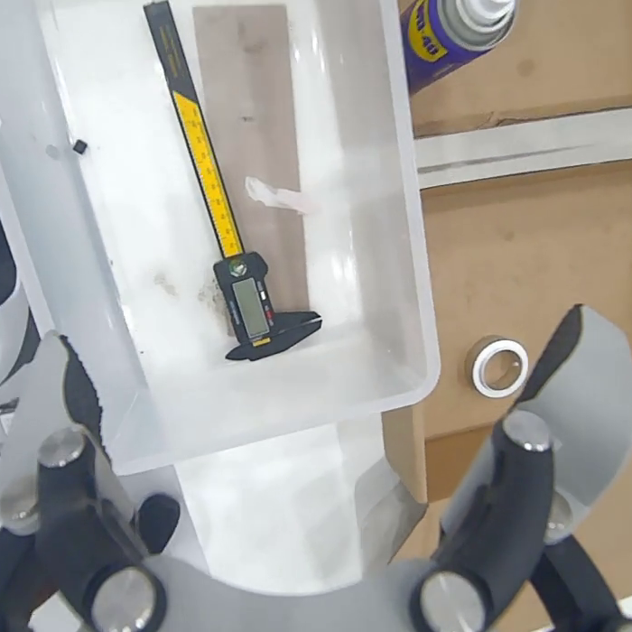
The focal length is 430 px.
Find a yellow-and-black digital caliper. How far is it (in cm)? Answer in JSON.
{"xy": [207, 152], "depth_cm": 27.6}
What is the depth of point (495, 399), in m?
0.365
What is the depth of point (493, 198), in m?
0.324
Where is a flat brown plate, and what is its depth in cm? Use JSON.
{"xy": [262, 119], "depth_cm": 28.4}
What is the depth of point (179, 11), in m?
0.262
